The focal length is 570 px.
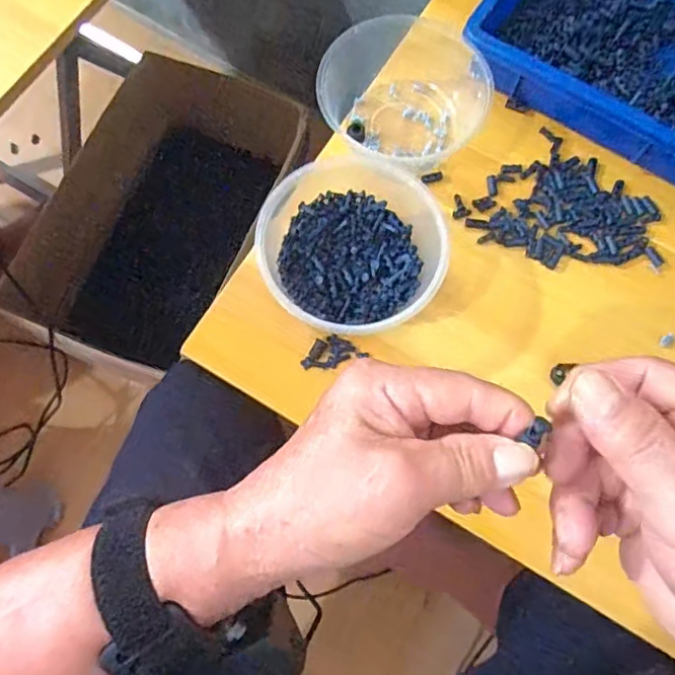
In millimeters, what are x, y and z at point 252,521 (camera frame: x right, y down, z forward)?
(-32, 69, 215)

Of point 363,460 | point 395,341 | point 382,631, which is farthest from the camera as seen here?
point 382,631

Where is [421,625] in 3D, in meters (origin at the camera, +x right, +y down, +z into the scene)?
(0.115, 0.398, 0.788)

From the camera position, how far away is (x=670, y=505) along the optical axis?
19.0cm

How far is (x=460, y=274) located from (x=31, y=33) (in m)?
0.467

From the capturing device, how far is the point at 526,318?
1.540 feet

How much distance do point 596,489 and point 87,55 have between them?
3.192 feet

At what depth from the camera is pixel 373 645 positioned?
0.798 meters

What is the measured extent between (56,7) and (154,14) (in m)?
0.617

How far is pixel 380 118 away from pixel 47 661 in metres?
0.473

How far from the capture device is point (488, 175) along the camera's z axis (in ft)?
1.652

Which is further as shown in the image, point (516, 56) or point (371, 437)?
point (516, 56)

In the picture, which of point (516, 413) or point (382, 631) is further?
point (382, 631)

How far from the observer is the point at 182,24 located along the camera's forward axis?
1.110 m

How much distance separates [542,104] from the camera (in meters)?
0.516

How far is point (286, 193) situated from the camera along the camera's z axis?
0.440 metres

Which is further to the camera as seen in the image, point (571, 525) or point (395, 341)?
point (395, 341)

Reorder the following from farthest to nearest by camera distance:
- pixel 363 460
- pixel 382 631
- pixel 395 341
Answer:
pixel 382 631
pixel 395 341
pixel 363 460

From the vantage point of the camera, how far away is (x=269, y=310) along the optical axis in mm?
484

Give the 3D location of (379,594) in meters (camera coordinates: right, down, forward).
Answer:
(0.060, 0.368, 0.818)

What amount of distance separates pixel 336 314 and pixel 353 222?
82 mm

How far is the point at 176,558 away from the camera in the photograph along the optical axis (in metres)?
0.216

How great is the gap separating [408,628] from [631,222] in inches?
23.85
